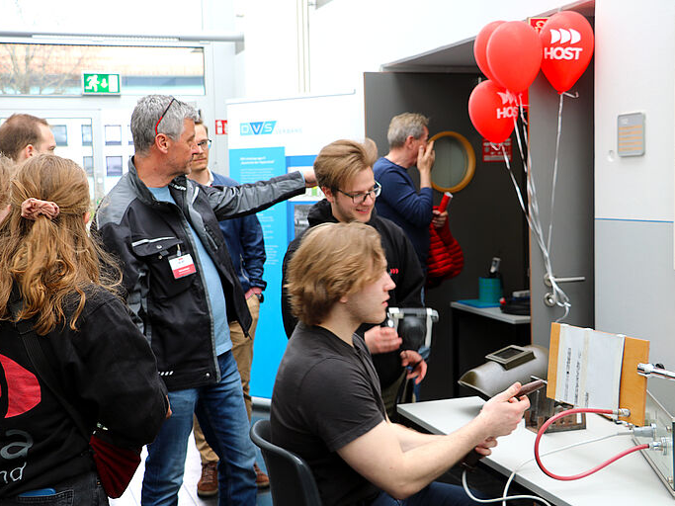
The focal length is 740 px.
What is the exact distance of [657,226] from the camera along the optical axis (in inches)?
102

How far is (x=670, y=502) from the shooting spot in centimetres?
153

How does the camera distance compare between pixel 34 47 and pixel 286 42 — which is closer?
pixel 286 42

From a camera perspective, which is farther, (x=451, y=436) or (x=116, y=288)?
(x=116, y=288)

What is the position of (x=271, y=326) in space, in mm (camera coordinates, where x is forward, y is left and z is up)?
(4502, 403, -448)

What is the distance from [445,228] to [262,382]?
1.50m

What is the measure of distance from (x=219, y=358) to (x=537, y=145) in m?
1.54

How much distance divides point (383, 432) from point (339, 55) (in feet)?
12.9

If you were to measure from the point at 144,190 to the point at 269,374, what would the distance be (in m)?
2.52

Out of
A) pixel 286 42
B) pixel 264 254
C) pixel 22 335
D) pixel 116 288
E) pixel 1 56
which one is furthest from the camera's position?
pixel 1 56

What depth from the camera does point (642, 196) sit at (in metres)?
2.67

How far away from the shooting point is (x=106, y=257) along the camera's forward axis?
1.63 meters

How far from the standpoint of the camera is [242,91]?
27.9 ft

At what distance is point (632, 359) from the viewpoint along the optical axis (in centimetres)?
165

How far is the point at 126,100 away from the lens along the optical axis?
8292 millimetres

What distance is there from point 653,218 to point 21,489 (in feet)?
7.17

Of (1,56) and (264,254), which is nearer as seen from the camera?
(264,254)

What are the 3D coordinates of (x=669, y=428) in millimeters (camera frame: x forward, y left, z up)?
(1541, -686, -362)

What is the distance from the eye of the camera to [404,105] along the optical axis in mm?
4386

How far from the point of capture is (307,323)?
1665 millimetres

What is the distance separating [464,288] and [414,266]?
2.08 meters

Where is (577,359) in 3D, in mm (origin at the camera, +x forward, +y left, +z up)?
(1782, -574, -254)

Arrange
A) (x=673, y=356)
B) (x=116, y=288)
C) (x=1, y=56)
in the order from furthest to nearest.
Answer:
(x=1, y=56) → (x=673, y=356) → (x=116, y=288)
